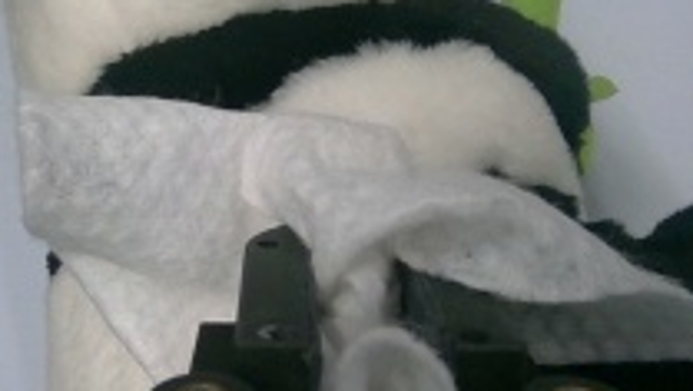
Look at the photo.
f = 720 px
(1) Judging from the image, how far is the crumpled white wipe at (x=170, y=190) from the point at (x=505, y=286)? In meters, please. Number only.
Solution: 0.055
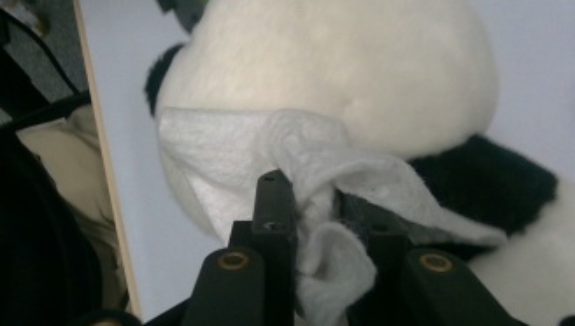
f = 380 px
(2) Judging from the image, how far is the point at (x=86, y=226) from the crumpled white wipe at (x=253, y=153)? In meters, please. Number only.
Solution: 0.293
